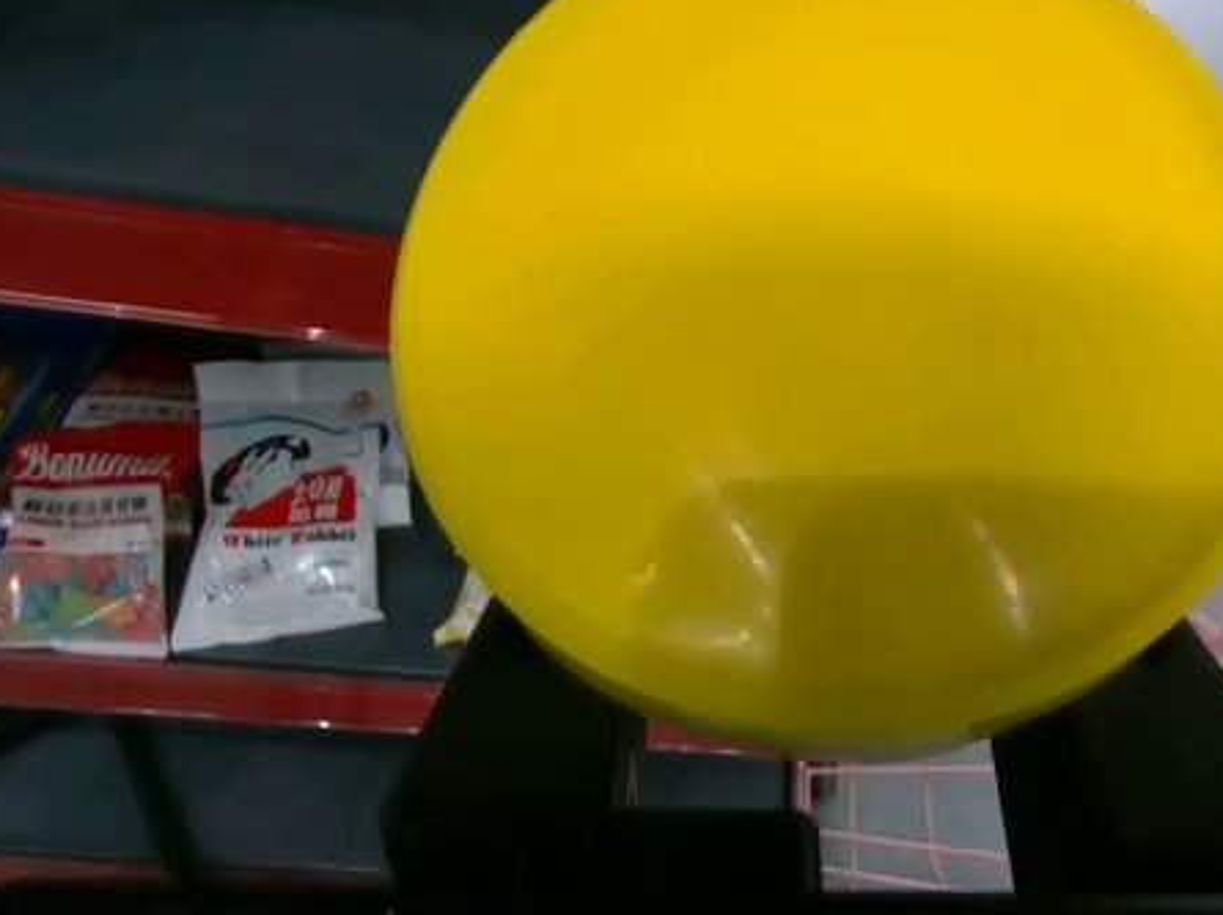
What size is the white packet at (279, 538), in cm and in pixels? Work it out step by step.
Physical size ≈ 17.5 cm
Edge pixels: (275, 634), (285, 404)
Size in the image = √((285 − 275)² + (634 − 404)²) = 230 px
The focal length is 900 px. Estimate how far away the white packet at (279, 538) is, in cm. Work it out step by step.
Depth = focal length × physical size ÷ size in the image = 900 × 17.5 ÷ 230 = 68.5 cm
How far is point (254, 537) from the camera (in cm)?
64.8
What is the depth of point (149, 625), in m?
0.625
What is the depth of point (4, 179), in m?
0.300
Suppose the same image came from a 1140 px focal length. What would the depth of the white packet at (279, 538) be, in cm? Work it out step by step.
Depth = focal length × physical size ÷ size in the image = 1140 × 17.5 ÷ 230 = 86.7 cm
